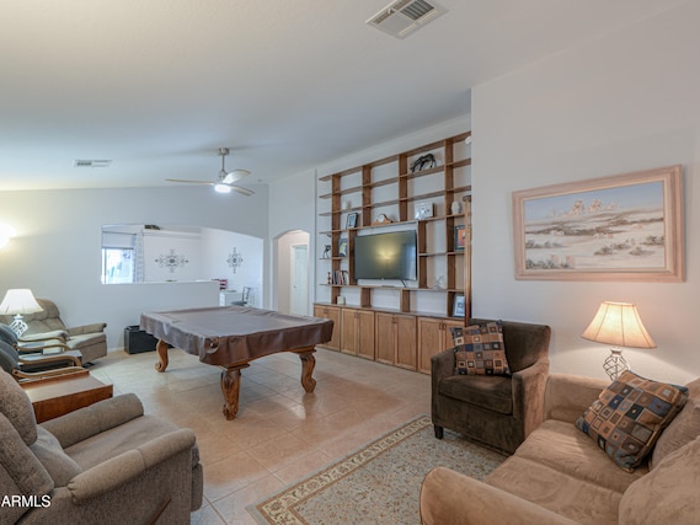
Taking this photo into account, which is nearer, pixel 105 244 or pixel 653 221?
pixel 653 221

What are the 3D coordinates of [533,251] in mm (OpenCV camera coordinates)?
(1649, -99, 3135)

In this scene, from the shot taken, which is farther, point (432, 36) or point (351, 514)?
point (432, 36)

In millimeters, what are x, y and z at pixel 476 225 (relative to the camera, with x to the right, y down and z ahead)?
(1302, -378, 3589)

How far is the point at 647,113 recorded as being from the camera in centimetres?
256

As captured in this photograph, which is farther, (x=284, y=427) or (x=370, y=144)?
(x=370, y=144)

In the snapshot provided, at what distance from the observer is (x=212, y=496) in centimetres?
214

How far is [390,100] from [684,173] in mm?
2536

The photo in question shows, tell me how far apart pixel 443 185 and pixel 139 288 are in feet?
17.6

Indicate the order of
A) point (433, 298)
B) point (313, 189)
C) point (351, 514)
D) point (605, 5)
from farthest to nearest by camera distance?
point (313, 189) → point (433, 298) → point (605, 5) → point (351, 514)

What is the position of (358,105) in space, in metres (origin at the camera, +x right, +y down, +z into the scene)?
(0.10, -1.68, 3.76)

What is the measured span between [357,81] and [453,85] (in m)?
0.99

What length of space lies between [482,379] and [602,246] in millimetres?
1412

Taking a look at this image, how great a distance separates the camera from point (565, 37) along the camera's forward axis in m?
2.74

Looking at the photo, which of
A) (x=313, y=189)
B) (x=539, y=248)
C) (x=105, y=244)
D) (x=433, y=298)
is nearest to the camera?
(x=539, y=248)

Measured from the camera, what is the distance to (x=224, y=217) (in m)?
7.23

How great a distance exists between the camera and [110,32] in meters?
2.14

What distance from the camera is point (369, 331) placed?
5.23 meters

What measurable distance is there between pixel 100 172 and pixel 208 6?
3.87 metres

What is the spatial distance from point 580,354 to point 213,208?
21.4ft

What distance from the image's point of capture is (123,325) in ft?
19.8

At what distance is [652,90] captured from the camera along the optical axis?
100 inches

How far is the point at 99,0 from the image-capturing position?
190 cm
